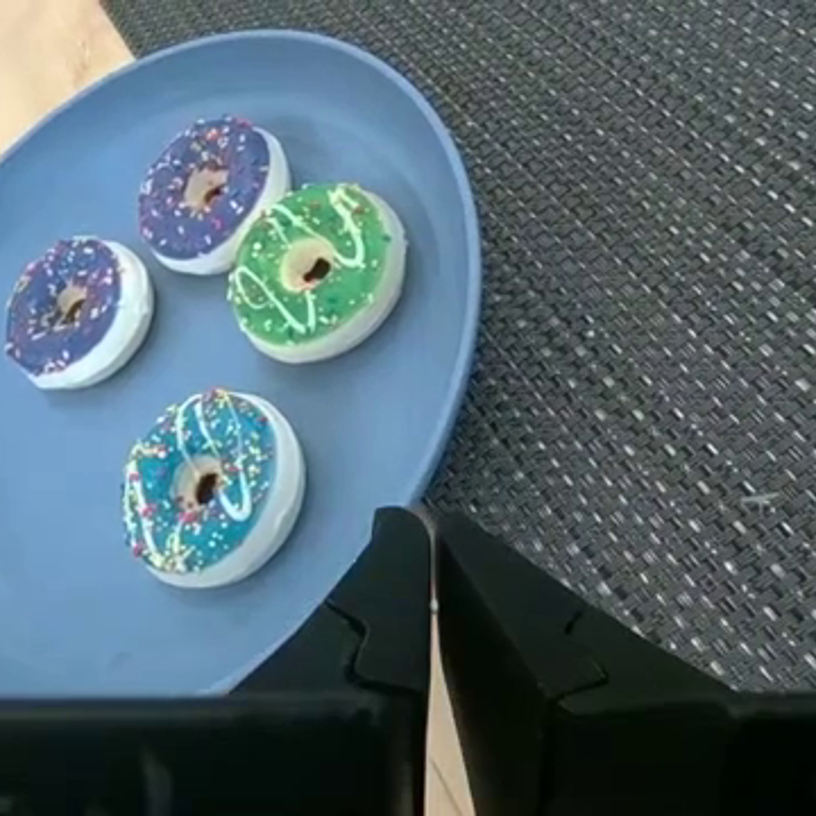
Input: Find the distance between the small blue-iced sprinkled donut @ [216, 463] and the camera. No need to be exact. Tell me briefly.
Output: Looking through the camera, the small blue-iced sprinkled donut @ [216, 463] is about 178 mm away.
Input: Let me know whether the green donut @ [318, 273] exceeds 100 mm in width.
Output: No
